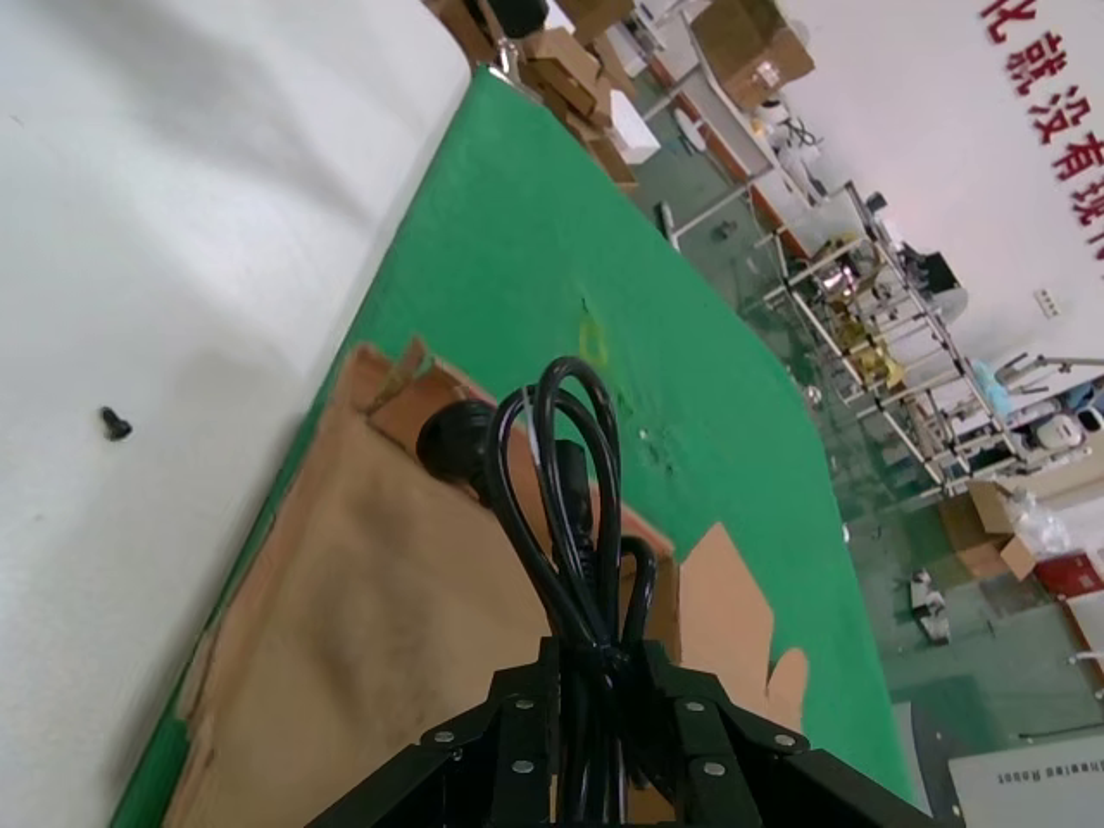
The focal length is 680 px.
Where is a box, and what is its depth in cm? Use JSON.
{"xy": [987, 544], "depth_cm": 456.6}
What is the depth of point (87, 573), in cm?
21.3
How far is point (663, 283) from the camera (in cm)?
69.8
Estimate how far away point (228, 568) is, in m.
0.246
